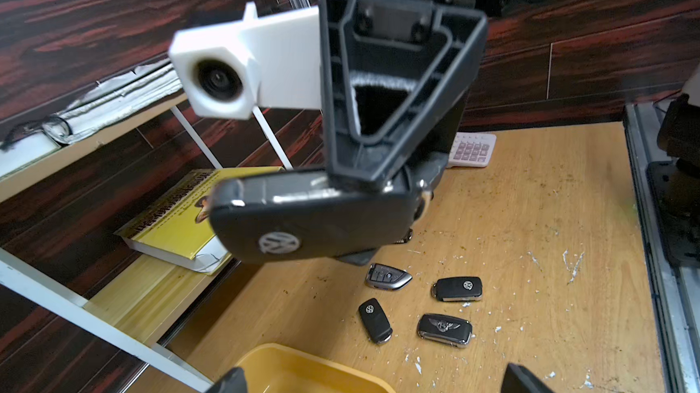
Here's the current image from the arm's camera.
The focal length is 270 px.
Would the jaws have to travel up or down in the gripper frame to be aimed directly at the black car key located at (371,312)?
Down.
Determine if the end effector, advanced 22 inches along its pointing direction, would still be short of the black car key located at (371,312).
No.
